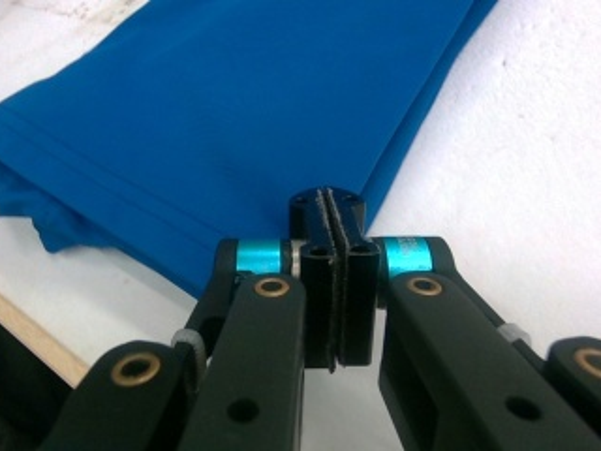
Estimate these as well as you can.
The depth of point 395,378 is 0.075 m.
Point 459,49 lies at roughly 0.167 m from the camera.
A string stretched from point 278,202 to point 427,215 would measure 0.048 m.
